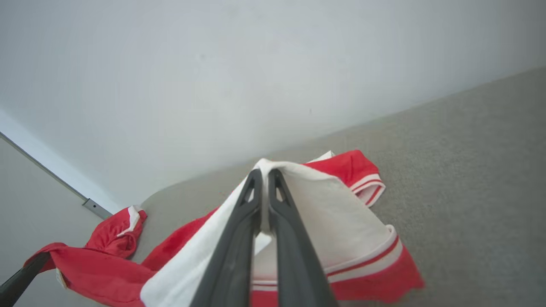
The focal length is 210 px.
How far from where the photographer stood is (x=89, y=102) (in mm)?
666

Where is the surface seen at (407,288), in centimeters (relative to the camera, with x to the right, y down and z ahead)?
(10.7, 10.8, 16.2)

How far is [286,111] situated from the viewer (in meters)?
0.53

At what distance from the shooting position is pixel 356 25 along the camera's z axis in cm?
38.7

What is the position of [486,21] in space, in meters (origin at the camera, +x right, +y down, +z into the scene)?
(0.367, -0.227, 0.334)

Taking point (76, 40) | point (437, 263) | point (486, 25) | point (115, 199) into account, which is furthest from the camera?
point (115, 199)

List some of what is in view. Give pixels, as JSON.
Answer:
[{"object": "jersey", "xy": [353, 217]}]

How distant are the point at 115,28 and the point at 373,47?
59.8 centimetres

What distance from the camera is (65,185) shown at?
0.92 m

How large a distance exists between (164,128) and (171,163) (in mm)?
155

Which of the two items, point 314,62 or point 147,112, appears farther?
point 147,112

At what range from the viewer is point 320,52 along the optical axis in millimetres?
431

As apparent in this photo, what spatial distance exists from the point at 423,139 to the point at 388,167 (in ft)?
0.21

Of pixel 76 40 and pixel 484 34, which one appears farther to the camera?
pixel 76 40

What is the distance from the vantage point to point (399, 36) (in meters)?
0.38

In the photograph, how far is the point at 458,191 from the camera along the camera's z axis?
199 millimetres

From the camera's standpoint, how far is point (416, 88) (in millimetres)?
429

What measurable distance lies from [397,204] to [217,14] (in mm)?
472
